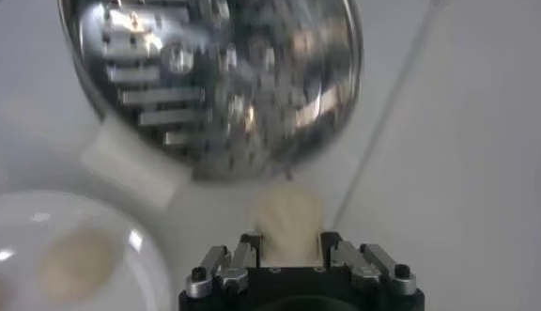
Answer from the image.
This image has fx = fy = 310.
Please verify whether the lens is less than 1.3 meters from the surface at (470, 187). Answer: Yep.
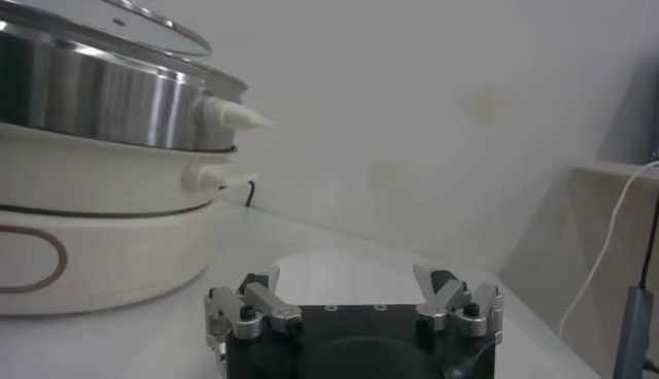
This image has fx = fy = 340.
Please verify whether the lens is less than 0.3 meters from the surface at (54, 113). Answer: Yep.
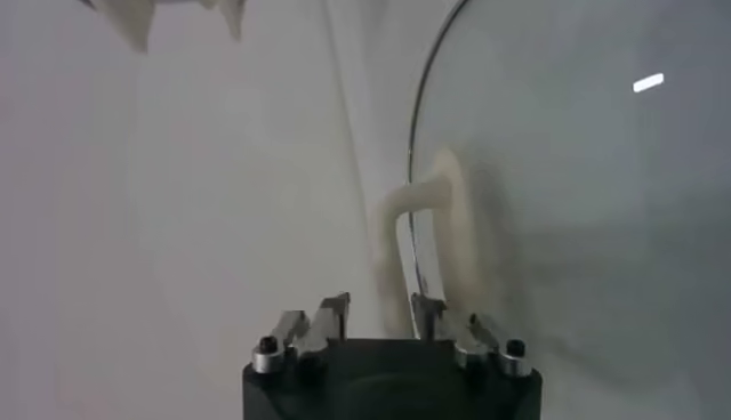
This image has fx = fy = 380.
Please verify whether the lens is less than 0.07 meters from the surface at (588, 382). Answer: Nope.
